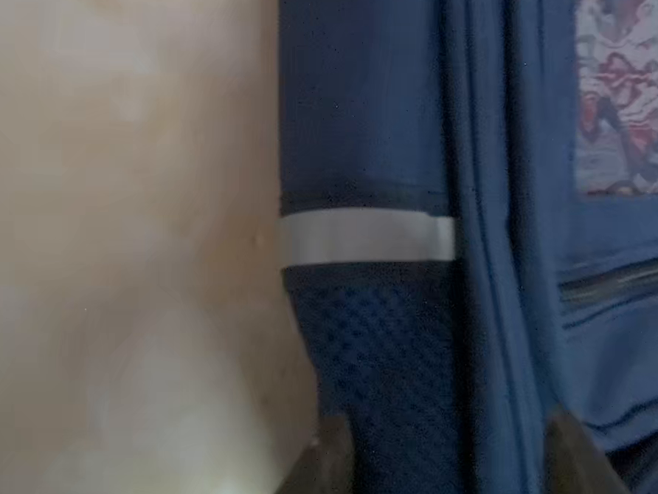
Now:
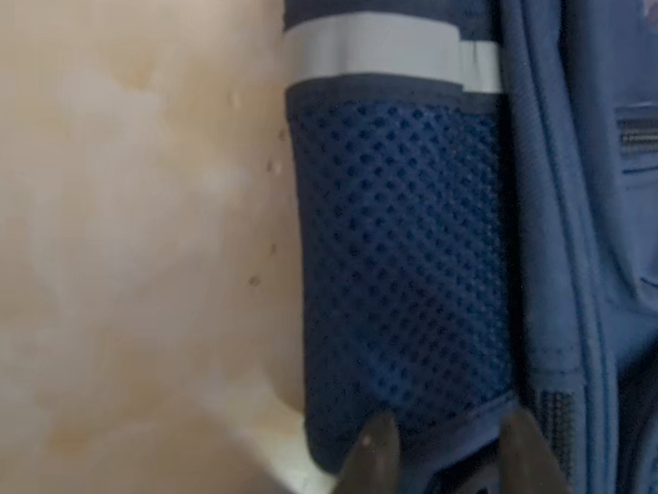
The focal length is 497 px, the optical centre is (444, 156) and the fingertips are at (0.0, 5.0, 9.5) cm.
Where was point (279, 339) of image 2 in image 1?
[282, 456]
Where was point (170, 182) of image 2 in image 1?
[202, 317]
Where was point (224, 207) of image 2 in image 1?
[245, 336]
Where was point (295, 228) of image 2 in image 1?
[302, 351]
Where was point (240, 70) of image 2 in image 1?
[264, 214]
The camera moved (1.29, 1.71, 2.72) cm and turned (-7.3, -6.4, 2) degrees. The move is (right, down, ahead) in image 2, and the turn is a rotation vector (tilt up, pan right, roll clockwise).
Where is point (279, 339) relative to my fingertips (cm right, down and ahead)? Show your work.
Same point in image 1: (282, 456)
Lens distortion: small
With the camera's turn undone = (282, 456) rotated by (7.3, 6.4, -2) degrees = (358, 373)
Disparity in x = 358 - 279 = 79 px
Pixels from centre = 358 - 444 = -86 px
Depth = (focal length * move right - pixels from centre * move ahead) / disparity = (497 * 1.29 - (-86) * 2.72) / 79 = (641.13 - (-233.92)) / 79 = 875.05 / 79 = 11.1 cm
Right of the camera ≈ -3.7 cm
Down from the camera ≈ 3.8 cm
Offset = (right, down, depth) - fingertips = (-3.7, 3.8, 11.1) - (0.0, 5.0, 9.5) = (-3.7, -1.2, 1.6) cm
Between the fingers? no
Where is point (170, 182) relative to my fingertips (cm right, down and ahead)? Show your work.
Same point in image 1: (202, 317)
Lens distortion: small
With the camera's turn undone = (202, 317) rotated by (7.3, 6.4, -2) degrees = (278, 251)
Disparity in x = 278 - 170 = 108 px
Pixels from centre = 278 - 444 = -166 px
Depth = (focal length * move right - pixels from centre * move ahead) / disparity = (497 * 1.29 - (-166) * 2.72) / 108 = (641.13 - (-451.52)) / 108 = 1092.65 / 108 = 10.1 cm
Right of the camera = (x - centre x) * depth / focal length = (170 - 444) * 10.1 / 497 = -5.6 cm
Down from the camera = (y - centre y) * depth / focal length = (182 - 156) * 10.1 / 497 = 0.5 cm
Offset = (right, down, depth) - fingertips = (-5.6, 0.5, 10.1) - (0.0, 5.0, 9.5) = (-5.6, -4.5, 0.6) cm
Between the fingers? no
